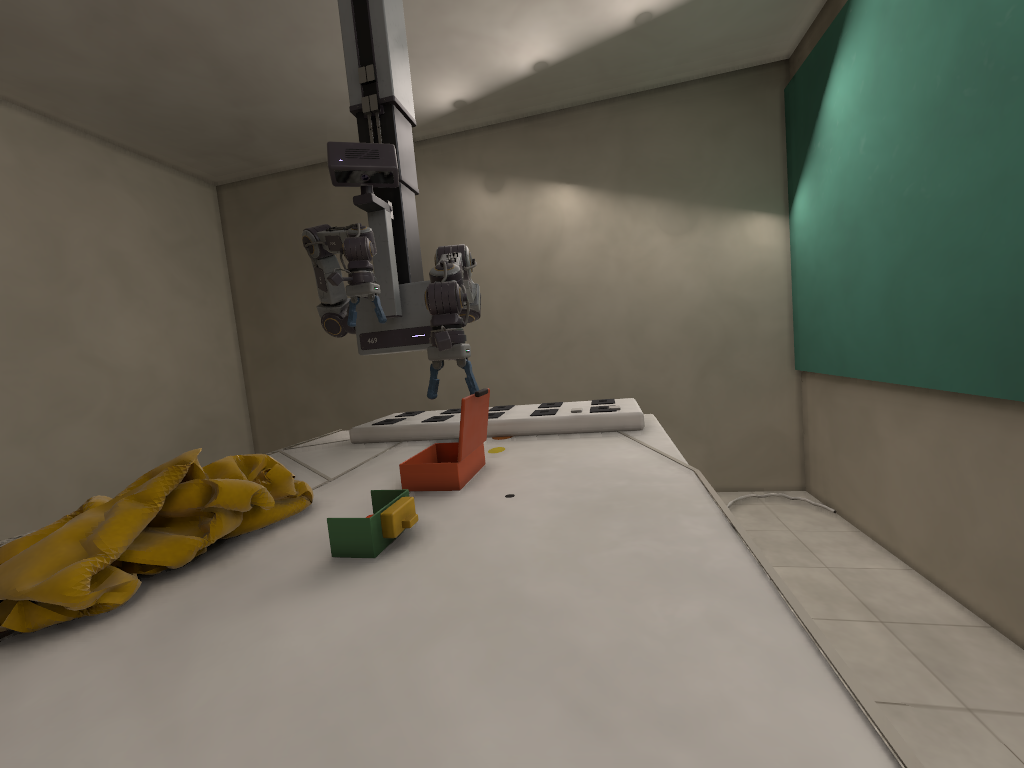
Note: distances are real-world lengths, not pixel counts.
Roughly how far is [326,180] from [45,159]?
4.381ft

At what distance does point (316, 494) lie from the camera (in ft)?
2.507

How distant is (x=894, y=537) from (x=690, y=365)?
3.825 feet

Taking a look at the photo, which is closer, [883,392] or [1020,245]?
[1020,245]

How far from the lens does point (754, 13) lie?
72.40 inches

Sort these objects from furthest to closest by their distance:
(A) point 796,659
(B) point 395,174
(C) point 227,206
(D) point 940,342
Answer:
(C) point 227,206 > (D) point 940,342 > (B) point 395,174 > (A) point 796,659

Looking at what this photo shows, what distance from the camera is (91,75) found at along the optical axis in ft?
6.028

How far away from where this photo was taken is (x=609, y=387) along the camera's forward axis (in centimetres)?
253.5

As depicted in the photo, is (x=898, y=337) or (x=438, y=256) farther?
(x=898, y=337)

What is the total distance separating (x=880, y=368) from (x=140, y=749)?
2149 mm

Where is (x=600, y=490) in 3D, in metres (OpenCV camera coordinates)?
(0.139, 0.168, 0.647)

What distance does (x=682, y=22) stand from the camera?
1852 millimetres

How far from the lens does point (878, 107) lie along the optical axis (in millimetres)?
1494

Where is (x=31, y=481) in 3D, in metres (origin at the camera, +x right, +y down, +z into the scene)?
(-2.262, 0.459, 1.934)

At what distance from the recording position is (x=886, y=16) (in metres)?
1.422

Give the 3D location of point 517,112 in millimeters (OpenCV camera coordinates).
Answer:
(33, -1606, 2431)

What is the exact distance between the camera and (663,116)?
232.5cm

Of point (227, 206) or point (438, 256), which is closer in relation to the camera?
point (438, 256)

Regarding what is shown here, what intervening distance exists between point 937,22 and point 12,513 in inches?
155.79

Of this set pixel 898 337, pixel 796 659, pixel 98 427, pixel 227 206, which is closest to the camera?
pixel 796 659

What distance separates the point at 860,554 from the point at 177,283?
396.5 cm

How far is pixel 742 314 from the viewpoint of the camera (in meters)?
2.336

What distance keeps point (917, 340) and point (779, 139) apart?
1432 millimetres
